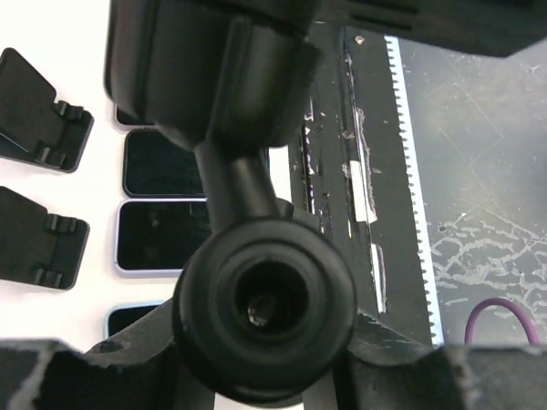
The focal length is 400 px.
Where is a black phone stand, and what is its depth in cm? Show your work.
Location: (17, 243)
Opposite edges: (8, 280), (27, 198)
Apparent size = √((27 - 8)² + (280 - 198)²) = 84 px
Actual size ≈ 6.9 cm
Depth = focal length · actual size / apparent size = 400 · 6.9 / 84 = 32.9 cm
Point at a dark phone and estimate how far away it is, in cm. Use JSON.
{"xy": [159, 166], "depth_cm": 40.9}
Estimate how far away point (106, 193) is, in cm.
40.5
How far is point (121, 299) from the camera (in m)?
0.382
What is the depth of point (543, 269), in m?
0.432
